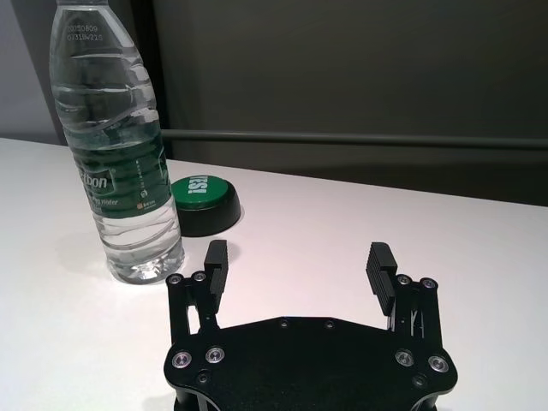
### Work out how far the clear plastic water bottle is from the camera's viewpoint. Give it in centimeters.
19.5 centimeters

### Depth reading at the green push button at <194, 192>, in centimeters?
33.1 centimeters

